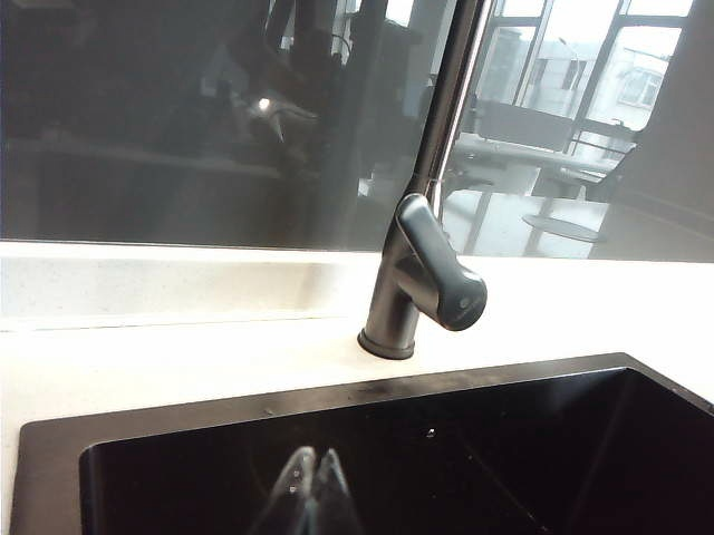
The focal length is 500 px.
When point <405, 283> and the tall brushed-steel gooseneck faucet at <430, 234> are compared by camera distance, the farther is point <405, 283>.
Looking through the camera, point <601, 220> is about 62.2 centimetres away.
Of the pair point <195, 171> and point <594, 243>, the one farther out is point <594, 243>.
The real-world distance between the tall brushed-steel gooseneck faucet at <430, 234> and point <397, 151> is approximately 17.5 centimetres.
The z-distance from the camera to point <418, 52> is 42.0 centimetres.
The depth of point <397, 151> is 44.7 centimetres.
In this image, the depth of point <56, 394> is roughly 29.6 centimetres.
